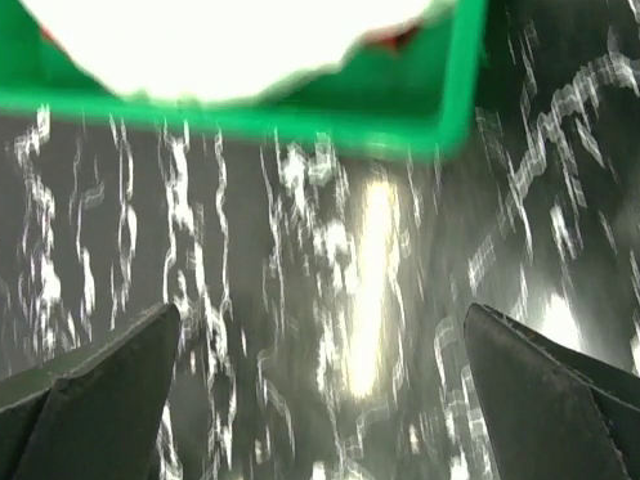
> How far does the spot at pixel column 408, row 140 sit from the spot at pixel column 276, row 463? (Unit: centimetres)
The straight-line distance between the spot at pixel column 276, row 463 and the spot at pixel column 408, row 140 is 28.9 cm.
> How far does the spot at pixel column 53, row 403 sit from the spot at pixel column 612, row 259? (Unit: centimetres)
The straight-line distance between the spot at pixel column 612, row 259 and the spot at pixel column 53, row 403 is 27.0 cm.
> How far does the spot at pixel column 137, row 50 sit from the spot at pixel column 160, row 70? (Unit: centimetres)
The straight-line distance between the spot at pixel column 160, row 70 and the spot at pixel column 137, row 50 is 1.7 cm.
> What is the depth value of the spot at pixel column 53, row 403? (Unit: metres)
The z-distance from the camera to the spot at pixel column 53, row 403 is 0.082 m.
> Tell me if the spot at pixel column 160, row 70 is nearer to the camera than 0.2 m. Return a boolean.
false
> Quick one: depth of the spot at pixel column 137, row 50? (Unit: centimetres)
In this image, the depth of the spot at pixel column 137, row 50 is roughly 29.7 cm.
